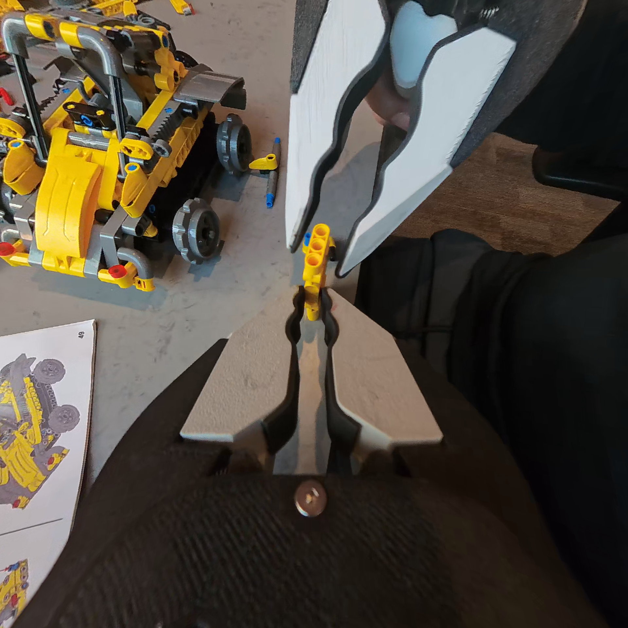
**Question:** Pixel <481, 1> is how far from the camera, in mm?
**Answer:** 92

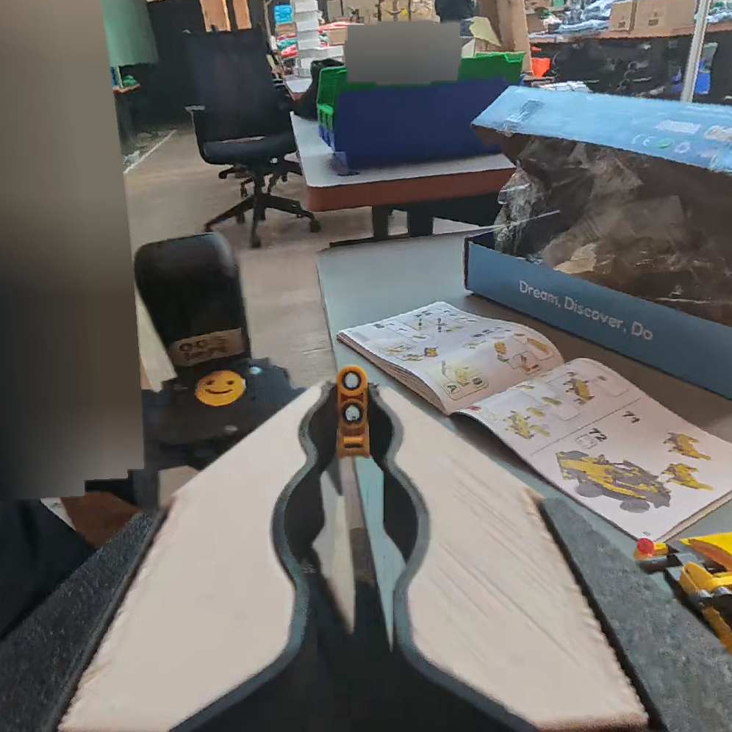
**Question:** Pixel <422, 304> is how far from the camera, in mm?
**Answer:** 666

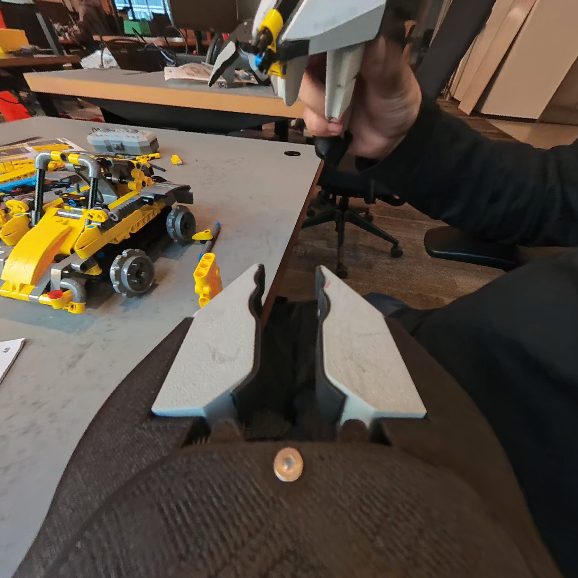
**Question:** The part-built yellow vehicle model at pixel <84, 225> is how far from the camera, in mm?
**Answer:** 198

